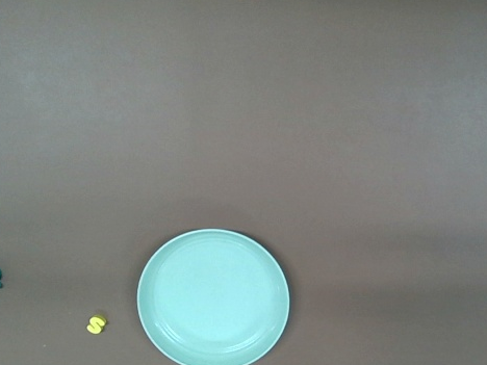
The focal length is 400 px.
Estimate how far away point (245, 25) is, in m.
0.472
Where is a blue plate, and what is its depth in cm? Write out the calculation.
Pixel: (212, 291)
Opposite edges: (137, 300), (288, 300)
Size in pixels = 288 - 137 = 151 px
Physical size: about 19.6 cm
Depth = focal length * physical size / size in pixels = 400 * 19.6 / 151 = 51.9 cm
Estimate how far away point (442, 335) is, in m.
0.561
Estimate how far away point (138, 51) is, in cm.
47.7
